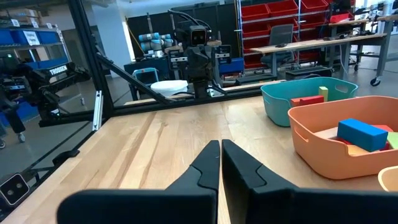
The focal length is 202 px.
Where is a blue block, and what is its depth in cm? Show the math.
Pixel: (362, 133)
Edges: (358, 146), (365, 123)
Apparent size = √((365 - 358)² + (146 - 123)²) = 24 px
Physical size ≈ 4.1 cm
Depth = focal length · physical size / apparent size = 202 · 4.1 / 24 = 34.5 cm
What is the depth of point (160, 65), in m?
2.66
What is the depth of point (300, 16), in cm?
394.0
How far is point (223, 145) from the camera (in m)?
0.10
